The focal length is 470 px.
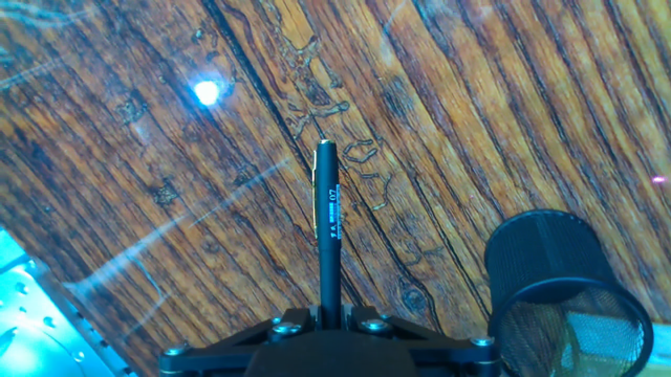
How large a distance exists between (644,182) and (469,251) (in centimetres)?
13.1

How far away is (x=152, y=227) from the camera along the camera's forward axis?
43.8cm

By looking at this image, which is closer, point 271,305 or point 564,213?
point 564,213

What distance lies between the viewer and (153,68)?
37.6cm

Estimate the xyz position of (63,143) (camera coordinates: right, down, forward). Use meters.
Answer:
(-0.244, -0.036, 0.422)

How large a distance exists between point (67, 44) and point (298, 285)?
277mm

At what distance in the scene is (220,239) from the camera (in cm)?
42.7

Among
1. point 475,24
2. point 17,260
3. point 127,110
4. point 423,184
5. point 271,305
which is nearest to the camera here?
point 475,24

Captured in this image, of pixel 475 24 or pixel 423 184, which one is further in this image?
pixel 423 184

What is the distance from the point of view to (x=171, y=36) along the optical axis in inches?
14.28

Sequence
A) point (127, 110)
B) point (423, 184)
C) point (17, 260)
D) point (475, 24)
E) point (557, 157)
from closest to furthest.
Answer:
point (475, 24)
point (557, 157)
point (423, 184)
point (127, 110)
point (17, 260)

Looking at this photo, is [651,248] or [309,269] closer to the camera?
[651,248]

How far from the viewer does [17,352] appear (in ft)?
1.67

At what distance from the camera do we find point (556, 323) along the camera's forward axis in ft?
1.26

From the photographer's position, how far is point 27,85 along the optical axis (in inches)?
16.01

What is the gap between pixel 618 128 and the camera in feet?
1.05

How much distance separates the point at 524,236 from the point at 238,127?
0.23 meters

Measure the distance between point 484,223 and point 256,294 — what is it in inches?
8.55

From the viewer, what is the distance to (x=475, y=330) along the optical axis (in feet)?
1.34

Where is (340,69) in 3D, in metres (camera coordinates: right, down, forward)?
(0.001, -0.084, 0.345)

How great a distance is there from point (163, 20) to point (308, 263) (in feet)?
0.75

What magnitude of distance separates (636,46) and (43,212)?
0.51 m

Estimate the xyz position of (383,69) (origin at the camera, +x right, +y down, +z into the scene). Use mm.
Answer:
(32, -82, 339)
